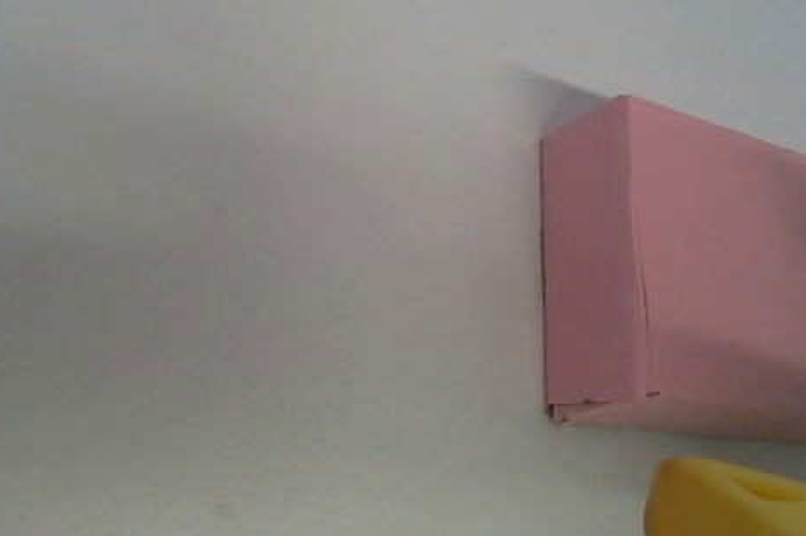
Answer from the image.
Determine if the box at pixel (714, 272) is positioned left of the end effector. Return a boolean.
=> false
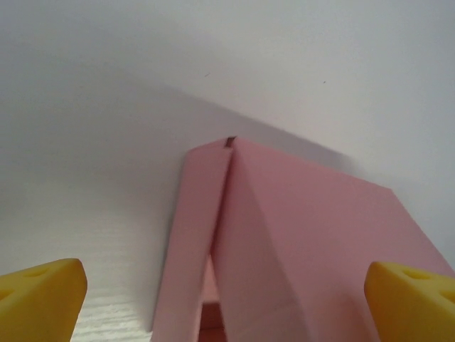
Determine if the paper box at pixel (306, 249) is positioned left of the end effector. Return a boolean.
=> false
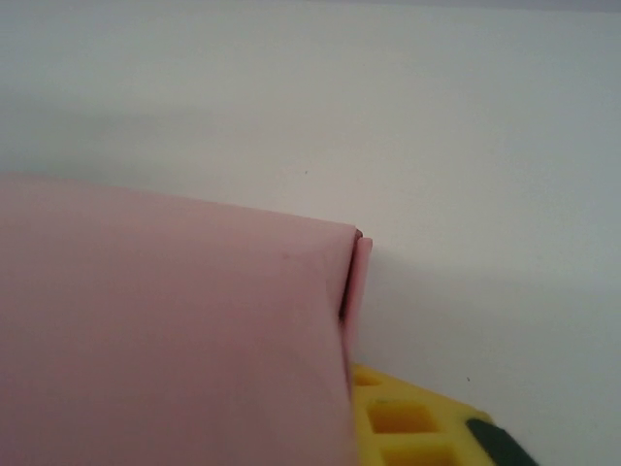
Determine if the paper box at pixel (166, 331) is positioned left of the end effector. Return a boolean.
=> true
